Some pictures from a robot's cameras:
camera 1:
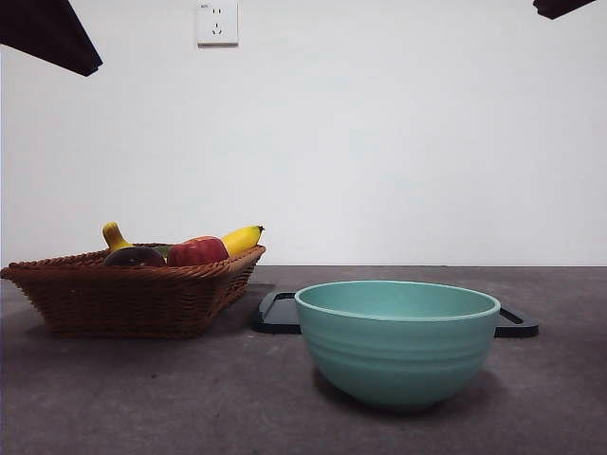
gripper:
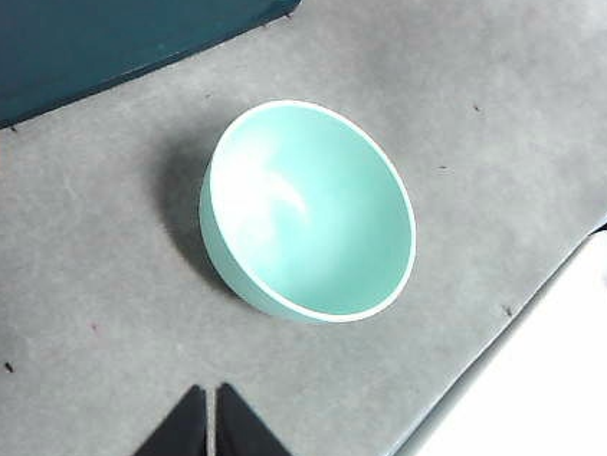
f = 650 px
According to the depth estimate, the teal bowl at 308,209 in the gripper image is 39.5 cm from the camera.
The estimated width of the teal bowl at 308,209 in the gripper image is 11.8 cm.
